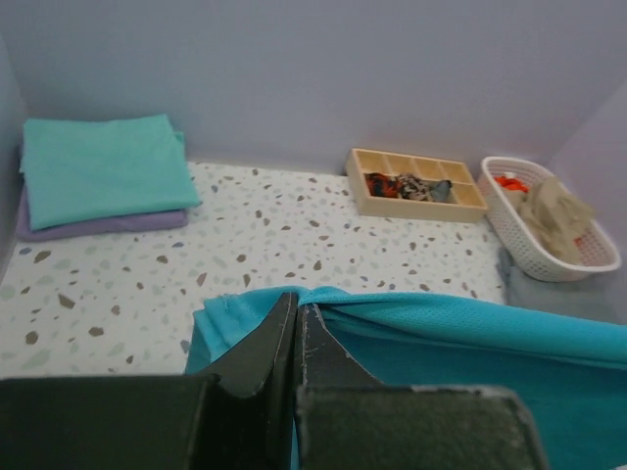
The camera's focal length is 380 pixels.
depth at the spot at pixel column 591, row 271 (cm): 77.8
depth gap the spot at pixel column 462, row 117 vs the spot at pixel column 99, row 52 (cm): 23.7
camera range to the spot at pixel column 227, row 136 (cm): 79.7
